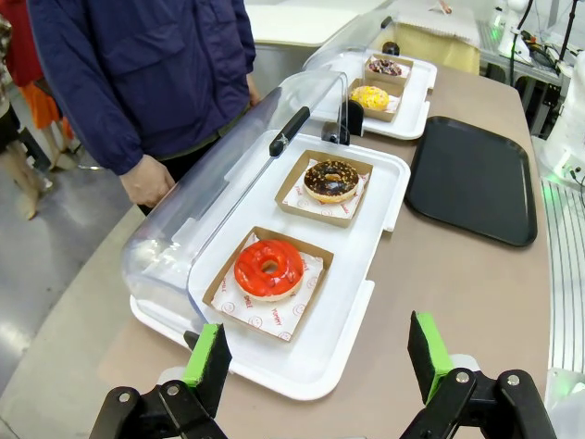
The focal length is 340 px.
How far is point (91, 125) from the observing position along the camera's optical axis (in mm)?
516

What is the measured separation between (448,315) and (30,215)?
252.4 centimetres

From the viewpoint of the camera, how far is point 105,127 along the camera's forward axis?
0.531 metres

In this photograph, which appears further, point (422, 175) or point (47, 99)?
point (47, 99)

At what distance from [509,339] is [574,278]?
1.338 ft

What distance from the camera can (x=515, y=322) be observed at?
399mm

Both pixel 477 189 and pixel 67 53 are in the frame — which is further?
pixel 477 189

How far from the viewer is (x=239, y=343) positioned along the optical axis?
0.409 metres

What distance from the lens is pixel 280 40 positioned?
1.141 m

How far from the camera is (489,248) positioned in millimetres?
489

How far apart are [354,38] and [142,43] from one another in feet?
1.537

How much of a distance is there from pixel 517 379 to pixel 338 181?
0.487m

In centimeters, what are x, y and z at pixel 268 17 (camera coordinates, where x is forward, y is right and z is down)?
(139.8, -11.2, -96.3)

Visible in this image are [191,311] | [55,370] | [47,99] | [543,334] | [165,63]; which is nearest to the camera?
[191,311]

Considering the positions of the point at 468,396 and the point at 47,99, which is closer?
the point at 468,396

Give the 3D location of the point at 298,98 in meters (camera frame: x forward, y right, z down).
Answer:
(0.434, 0.008, -0.163)

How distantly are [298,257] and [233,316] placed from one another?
0.120m

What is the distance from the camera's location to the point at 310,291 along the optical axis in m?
0.453

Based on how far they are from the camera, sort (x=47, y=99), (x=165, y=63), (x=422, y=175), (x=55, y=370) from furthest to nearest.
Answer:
1. (x=47, y=99)
2. (x=55, y=370)
3. (x=422, y=175)
4. (x=165, y=63)

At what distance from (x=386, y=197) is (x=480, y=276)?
20.8cm

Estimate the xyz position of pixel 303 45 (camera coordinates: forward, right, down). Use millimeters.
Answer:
(1112, 39, -632)

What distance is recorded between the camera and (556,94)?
4.955 feet

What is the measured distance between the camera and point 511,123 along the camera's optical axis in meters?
0.742
